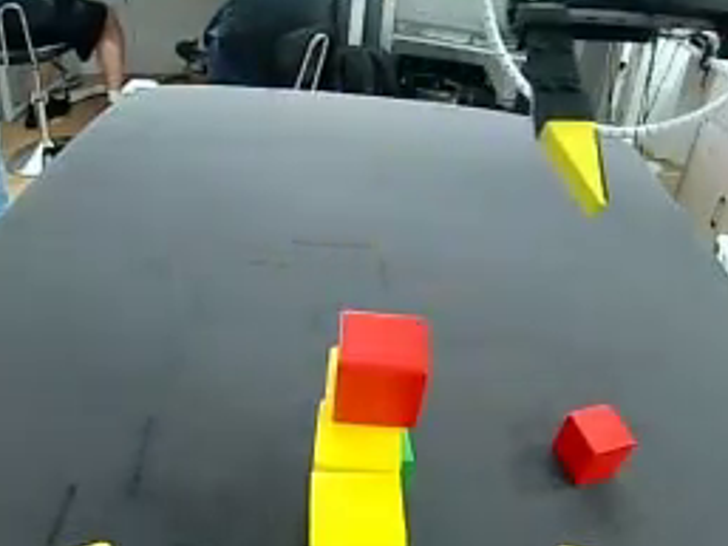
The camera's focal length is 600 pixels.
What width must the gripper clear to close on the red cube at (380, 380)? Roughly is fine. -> Roughly 3 cm
